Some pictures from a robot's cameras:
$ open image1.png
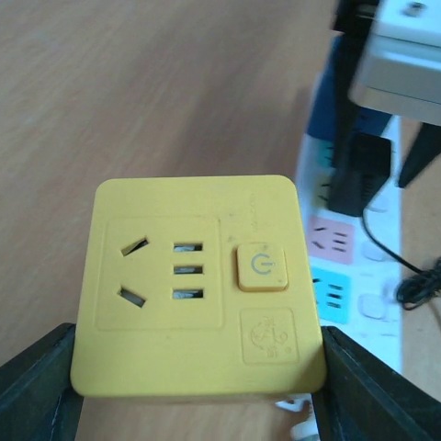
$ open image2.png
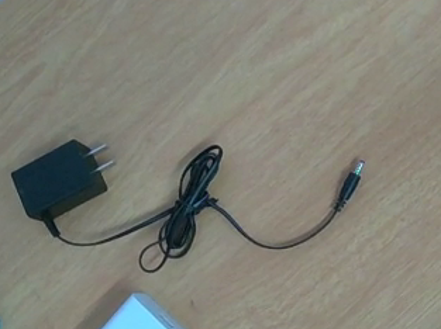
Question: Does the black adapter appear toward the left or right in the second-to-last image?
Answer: Right

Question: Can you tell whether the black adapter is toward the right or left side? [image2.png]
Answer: Left

